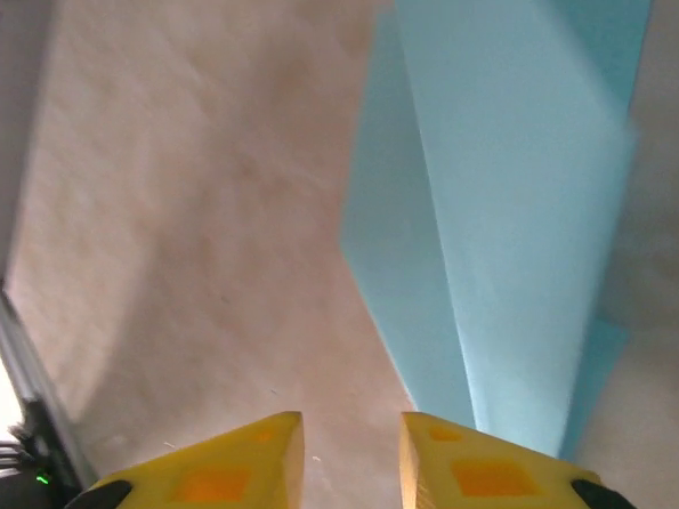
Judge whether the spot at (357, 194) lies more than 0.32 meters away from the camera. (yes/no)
no
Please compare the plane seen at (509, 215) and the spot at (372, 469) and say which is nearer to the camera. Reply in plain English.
The plane seen at (509, 215) is closer to the camera.
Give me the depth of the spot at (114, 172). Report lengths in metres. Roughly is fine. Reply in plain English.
It's about 0.34 meters away.
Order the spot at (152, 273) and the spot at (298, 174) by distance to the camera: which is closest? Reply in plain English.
That would be the spot at (298, 174).
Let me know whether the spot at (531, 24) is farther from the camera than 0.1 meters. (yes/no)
yes
